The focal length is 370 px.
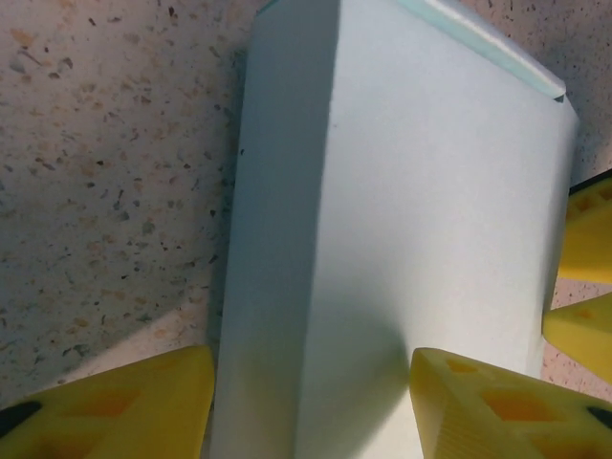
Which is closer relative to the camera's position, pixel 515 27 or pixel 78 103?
pixel 78 103

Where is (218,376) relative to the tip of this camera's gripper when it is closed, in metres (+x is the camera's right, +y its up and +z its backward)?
(-0.026, -0.008, -0.012)

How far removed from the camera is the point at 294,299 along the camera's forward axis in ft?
0.26

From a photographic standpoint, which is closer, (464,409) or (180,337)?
(464,409)

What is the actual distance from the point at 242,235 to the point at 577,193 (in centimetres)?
17.3

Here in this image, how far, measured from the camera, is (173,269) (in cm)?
10.9

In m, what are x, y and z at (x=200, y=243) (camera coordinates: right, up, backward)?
(-0.032, -0.004, -0.112)

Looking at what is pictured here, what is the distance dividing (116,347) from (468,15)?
0.416ft

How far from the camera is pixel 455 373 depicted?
0.245 feet

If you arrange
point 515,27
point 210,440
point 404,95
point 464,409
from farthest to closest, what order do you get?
point 515,27 > point 210,440 > point 404,95 > point 464,409

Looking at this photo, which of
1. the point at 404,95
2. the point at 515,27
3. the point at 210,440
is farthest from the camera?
the point at 515,27

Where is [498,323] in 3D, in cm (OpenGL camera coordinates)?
(6.5, -3.2, -12.4)

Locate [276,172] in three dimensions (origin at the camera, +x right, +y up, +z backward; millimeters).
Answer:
(-7, 13, -85)

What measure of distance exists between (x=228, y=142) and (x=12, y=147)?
5.3 centimetres

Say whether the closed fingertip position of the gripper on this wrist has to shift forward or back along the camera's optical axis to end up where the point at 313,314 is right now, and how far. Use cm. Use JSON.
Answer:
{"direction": "back", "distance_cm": 1.7}

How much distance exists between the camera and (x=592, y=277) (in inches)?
7.35

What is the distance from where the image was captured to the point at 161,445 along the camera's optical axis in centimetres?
6.4

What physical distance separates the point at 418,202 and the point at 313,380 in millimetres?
48

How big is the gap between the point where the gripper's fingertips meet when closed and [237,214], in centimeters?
4.3

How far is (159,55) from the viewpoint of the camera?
0.333 ft

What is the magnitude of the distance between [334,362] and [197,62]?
0.294 ft

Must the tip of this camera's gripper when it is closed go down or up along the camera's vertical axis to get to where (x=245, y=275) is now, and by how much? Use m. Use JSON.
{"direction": "up", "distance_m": 0.022}

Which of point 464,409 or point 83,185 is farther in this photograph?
point 83,185

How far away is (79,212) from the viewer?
0.315ft

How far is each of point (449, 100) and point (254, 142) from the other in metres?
0.05

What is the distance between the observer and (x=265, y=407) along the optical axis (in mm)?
85

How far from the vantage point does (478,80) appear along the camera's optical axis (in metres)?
0.10
